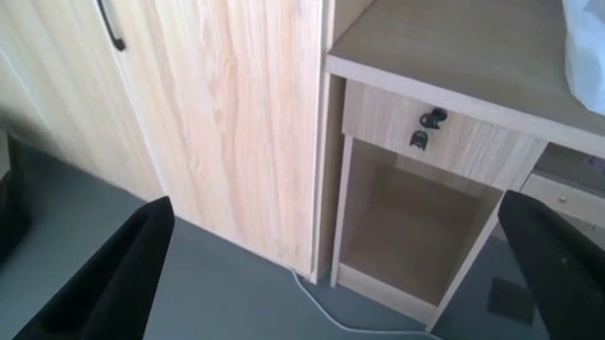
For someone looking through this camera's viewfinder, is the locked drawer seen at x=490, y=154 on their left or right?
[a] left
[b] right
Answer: b
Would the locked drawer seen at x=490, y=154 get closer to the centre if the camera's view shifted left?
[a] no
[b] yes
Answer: a
